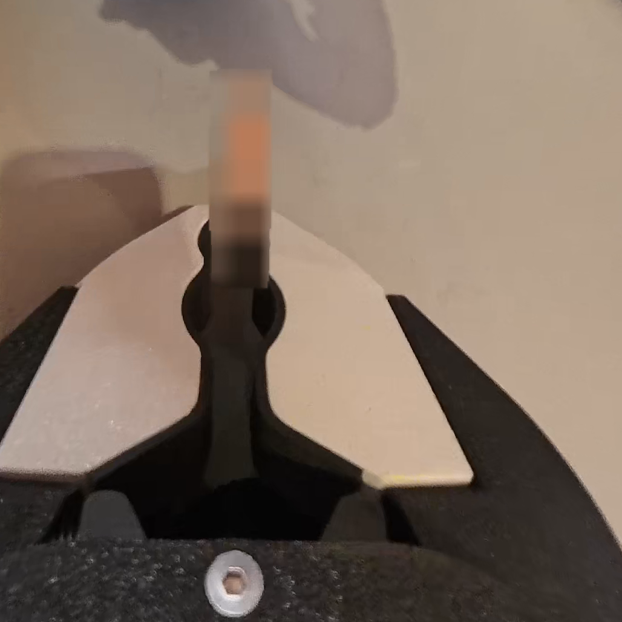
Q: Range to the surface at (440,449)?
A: 7.5 centimeters.
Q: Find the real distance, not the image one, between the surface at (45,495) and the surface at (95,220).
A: 9.4 centimeters.
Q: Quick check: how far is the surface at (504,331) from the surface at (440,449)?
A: 10.3 centimeters.
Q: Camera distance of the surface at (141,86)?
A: 14.0 centimeters.
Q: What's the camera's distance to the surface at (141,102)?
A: 14.0 centimeters.
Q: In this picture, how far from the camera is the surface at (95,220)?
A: 13.4 centimeters.
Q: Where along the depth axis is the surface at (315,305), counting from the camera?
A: 9.5 centimeters.
